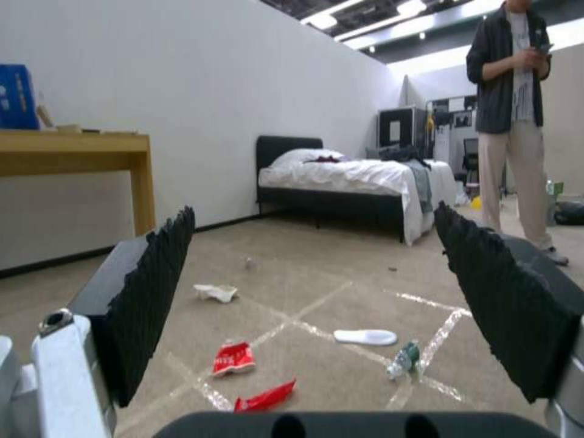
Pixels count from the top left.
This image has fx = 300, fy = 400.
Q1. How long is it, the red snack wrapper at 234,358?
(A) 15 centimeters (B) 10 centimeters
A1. A

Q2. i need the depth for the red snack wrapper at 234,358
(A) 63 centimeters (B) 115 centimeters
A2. B

